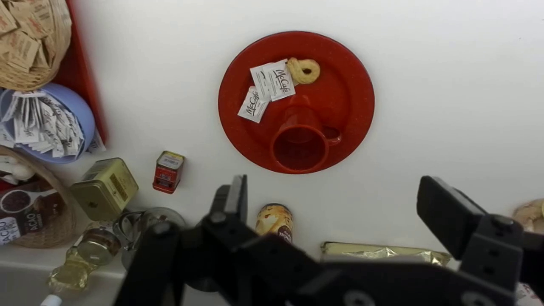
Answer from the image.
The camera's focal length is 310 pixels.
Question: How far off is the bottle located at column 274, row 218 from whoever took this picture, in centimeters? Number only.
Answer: 58.5

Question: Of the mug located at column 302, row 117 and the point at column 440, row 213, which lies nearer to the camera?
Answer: point at column 440, row 213

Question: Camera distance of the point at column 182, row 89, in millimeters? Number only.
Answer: 518

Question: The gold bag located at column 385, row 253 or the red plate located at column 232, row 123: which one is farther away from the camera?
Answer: gold bag

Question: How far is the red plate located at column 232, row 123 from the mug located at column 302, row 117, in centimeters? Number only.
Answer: 12.3

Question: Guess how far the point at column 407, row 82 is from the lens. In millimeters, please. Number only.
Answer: 478

